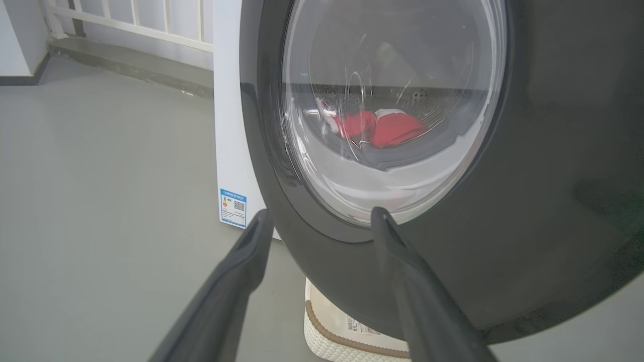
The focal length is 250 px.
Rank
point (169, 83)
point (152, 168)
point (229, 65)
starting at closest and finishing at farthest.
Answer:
point (229, 65) < point (152, 168) < point (169, 83)

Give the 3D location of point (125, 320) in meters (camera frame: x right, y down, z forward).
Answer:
(-0.366, 0.270, 0.449)

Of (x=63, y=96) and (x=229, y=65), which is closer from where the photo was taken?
(x=229, y=65)

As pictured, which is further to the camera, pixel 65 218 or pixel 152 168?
pixel 152 168

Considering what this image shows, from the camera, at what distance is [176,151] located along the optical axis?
0.849 meters

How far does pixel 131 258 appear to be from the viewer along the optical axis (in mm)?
548

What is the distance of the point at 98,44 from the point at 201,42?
57.6 cm

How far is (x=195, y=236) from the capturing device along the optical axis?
2.087 ft

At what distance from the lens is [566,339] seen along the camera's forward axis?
1.943 ft

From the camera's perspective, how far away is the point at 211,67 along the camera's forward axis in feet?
3.587

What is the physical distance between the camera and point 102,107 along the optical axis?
93.5cm

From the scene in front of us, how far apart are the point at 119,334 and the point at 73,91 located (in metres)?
1.056

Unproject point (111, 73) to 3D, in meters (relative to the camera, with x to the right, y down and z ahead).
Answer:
(-0.988, -0.498, 1.126)

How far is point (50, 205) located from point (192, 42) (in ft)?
2.387

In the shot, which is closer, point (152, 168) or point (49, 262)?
point (49, 262)

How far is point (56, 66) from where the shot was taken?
1.041m

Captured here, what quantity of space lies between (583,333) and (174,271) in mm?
1070

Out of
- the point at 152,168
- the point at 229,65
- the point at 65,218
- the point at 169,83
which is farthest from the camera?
the point at 169,83

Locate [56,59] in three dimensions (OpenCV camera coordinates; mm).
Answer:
(-1222, -557, 1067)

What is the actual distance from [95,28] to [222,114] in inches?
45.31

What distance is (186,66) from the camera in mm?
1104

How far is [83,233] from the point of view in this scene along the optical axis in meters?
0.568

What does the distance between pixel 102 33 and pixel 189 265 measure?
1.219 metres
